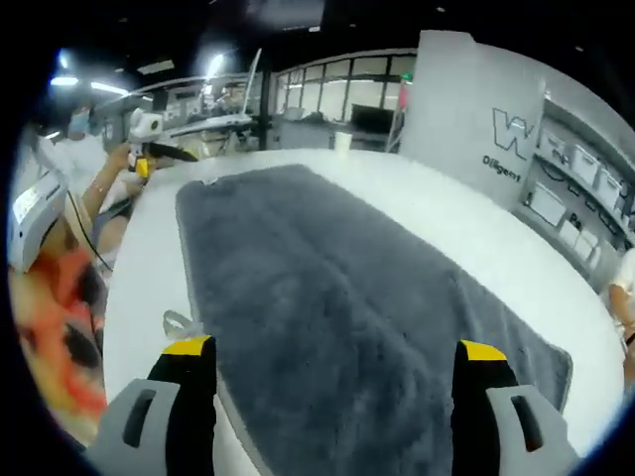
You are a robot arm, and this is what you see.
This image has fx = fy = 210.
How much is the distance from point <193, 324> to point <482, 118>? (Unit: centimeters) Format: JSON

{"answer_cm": 285.6}

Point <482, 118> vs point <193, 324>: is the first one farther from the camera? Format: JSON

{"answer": true}

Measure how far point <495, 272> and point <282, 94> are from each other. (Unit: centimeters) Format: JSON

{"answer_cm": 700.8}

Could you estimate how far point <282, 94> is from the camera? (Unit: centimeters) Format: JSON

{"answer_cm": 512.6}

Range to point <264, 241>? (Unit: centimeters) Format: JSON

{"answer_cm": 25.9}

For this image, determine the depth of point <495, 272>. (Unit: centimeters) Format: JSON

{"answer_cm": 28.4}

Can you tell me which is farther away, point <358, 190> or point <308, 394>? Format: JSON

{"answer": "point <358, 190>"}

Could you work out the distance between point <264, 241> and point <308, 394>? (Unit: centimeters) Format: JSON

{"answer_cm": 18.9}

